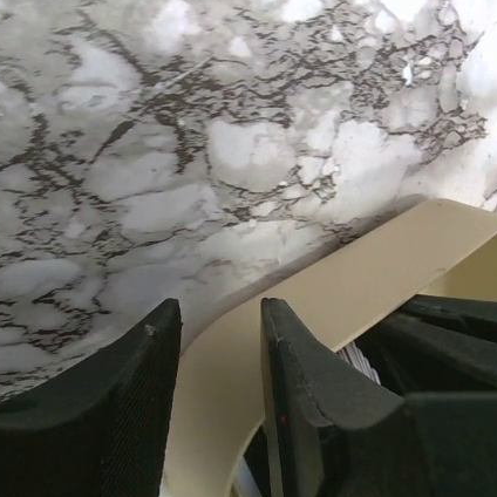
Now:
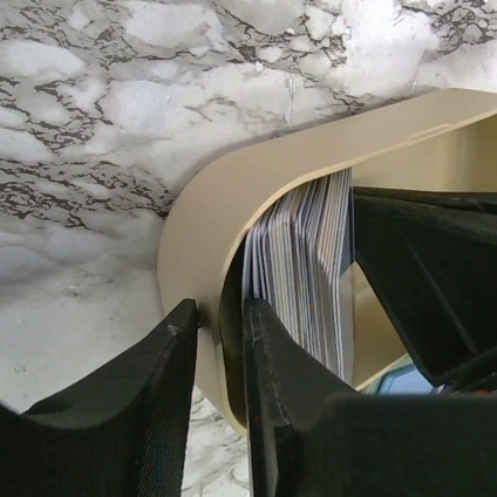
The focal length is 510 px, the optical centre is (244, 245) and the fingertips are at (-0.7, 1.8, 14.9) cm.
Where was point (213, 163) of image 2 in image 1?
[213, 325]
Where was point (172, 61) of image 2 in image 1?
[169, 241]
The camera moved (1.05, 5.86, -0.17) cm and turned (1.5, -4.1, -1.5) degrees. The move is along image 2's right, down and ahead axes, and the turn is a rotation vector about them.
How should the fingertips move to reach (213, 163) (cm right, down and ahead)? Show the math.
Same point in image 1: (213, 325)
Lens distortion: small
Without the rotation = (213, 325) rotated by (-1.5, 4.1, 1.5) degrees = (247, 338)
Shift in y = 338 - 163 = 175 px
Pixels from centre = 338 - 245 = 93 px
Depth = (focal length * move down - pixels from centre * move ahead) / shift = (510 * 5.86 - 93 * (-0.17)) / 175 = (2988.6 - (-15.81)) / 175 = 3004.41 / 175 = 17.2 cm
Right of the camera = (x - centre x) * depth / focal length = (213 - 244) * 17.2 / 510 = -1.0 cm
Down from the camera = (y - centre y) * depth / focal length = (163 - 245) * 17.2 / 510 = -2.8 cm
Offset = (right, down, depth) - fingertips = (-1.0, -2.8, 17.2) - (-0.7, 1.8, 14.9) = (-0.3, -4.6, 2.3) cm
Between the fingers? no
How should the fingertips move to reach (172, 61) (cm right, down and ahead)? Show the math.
Same point in image 1: (169, 241)
Lens distortion: small
Without the rotation = (169, 241) rotated by (-1.5, 4.1, 1.5) degrees = (206, 253)
Shift in y = 253 - 61 = 192 px
Pixels from centre = 253 - 245 = 8 px
Depth = (focal length * move down - pixels from centre * move ahead) / shift = (510 * 5.86 - 8 * (-0.17)) / 192 = (2988.6 - (-1.36)) / 192 = 2989.96 / 192 = 15.6 cm
Right of the camera = (x - centre x) * depth / focal length = (172 - 244) * 15.6 / 510 = -2.2 cm
Down from the camera = (y - centre y) * depth / focal length = (61 - 245) * 15.6 / 510 = -5.6 cm
Offset = (right, down, depth) - fingertips = (-2.2, -5.6, 15.6) - (-0.7, 1.8, 14.9) = (-1.5, -7.4, 0.7) cm
Between the fingers? no
